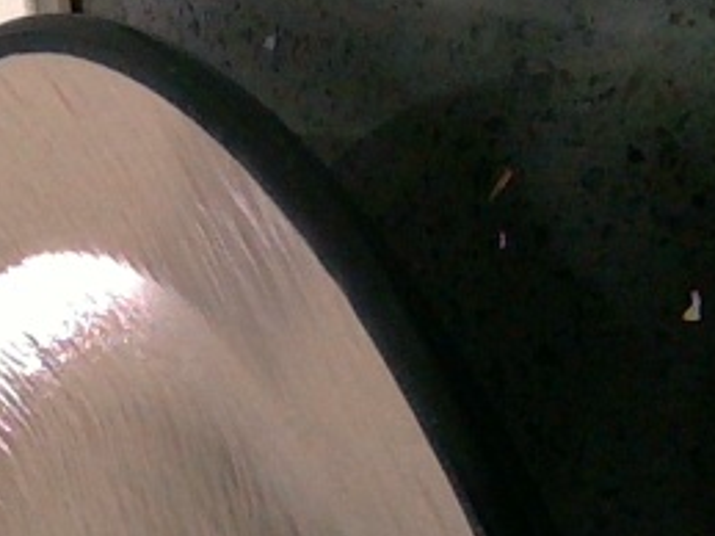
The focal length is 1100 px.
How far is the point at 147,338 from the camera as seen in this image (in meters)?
0.153

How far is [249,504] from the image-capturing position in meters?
0.145

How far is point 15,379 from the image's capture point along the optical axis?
7.34 inches

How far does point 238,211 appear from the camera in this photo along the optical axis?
0.102 meters

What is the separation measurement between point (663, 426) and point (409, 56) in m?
0.060

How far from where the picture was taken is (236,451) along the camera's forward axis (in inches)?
5.69

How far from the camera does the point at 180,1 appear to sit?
19.9cm

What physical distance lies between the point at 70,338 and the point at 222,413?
38 mm

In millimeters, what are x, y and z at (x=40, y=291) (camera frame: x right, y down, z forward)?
(-49, 4, 166)

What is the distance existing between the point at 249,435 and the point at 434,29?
0.058 m

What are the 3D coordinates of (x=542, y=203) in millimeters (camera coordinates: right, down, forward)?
(21, -8, 135)

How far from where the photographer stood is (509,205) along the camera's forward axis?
5.48 inches

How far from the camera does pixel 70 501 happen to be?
0.610 ft

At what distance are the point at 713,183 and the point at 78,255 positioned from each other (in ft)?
0.270

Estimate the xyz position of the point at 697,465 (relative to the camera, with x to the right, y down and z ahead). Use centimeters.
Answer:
(3.4, 2.0, 12.0)

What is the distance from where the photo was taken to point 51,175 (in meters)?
0.145

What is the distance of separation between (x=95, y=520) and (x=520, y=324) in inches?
3.31
